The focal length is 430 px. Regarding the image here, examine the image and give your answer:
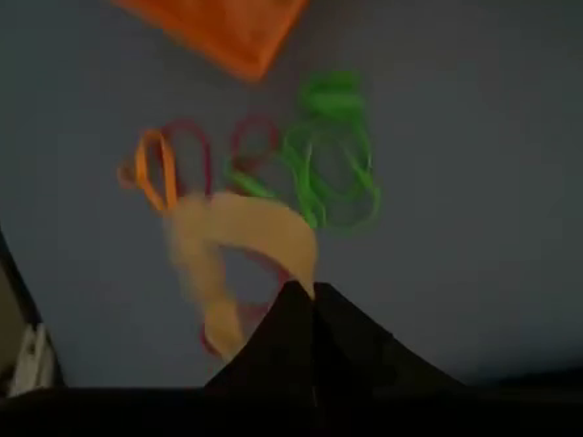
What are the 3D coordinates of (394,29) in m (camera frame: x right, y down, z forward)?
(0.063, -0.116, 0.265)

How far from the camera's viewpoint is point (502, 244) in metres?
0.283

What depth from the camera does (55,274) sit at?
31.9cm

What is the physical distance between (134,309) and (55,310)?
6.7 cm

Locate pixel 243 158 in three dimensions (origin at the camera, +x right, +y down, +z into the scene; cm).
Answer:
(-3.3, -4.1, 28.8)

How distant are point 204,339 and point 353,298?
0.381ft

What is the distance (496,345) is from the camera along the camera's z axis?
0.972ft

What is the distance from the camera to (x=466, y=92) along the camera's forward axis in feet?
0.880

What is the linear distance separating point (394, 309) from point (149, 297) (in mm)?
180

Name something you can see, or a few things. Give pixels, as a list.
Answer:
- tan rubber band (229, 255)

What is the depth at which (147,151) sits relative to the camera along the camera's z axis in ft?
0.964

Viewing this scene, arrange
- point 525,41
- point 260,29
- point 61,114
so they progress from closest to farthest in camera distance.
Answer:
point 260,29 < point 525,41 < point 61,114

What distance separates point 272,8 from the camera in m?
0.223

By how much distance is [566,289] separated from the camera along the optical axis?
28.5 cm

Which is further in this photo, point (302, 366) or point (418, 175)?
point (418, 175)

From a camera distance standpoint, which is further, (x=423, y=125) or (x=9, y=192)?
(x=9, y=192)

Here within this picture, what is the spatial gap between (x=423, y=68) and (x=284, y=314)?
0.231 m

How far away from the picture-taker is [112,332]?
324mm
